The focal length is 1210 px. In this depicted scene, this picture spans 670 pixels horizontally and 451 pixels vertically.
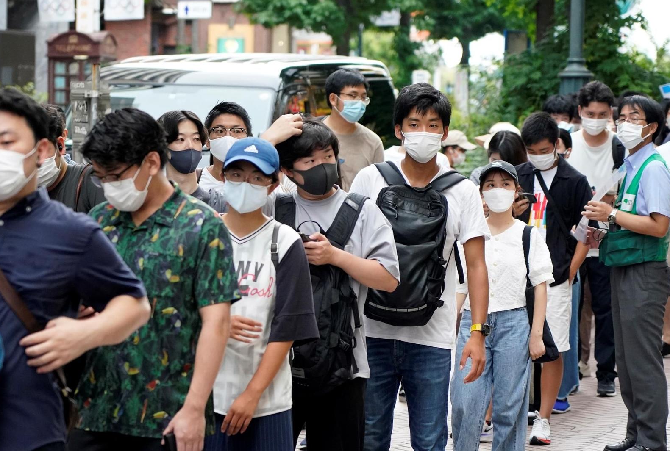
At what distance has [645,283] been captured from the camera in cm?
713

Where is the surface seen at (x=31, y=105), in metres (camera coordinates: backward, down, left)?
(-3.27, -0.32, 0.82)

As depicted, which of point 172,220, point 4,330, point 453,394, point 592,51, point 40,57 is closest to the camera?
point 4,330

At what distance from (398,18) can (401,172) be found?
3044 centimetres

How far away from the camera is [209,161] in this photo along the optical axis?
9.17m

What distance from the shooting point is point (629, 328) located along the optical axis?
7.20 meters

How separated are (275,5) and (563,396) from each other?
21931 millimetres

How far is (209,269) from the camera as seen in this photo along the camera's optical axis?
12.1 feet

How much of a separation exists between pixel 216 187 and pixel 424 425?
1693 mm

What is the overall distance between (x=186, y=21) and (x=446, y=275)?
4026cm

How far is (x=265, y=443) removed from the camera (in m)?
4.28

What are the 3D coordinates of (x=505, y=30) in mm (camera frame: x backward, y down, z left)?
(-30093, -4832, -4212)

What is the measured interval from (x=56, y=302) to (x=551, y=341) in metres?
4.15

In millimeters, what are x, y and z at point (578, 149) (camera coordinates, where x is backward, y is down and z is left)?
(-9284, -582, -1858)

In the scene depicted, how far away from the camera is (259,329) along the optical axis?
4227mm

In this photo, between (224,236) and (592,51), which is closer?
(224,236)

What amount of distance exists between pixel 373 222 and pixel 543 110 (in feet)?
26.0

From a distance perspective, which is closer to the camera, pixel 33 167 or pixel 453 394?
pixel 33 167

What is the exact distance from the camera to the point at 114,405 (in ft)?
12.0

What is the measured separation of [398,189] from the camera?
5.23 m

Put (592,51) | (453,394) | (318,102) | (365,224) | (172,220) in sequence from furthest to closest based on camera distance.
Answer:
(592,51) > (318,102) > (453,394) > (365,224) > (172,220)

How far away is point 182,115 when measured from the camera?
5929 mm

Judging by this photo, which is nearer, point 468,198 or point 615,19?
point 468,198
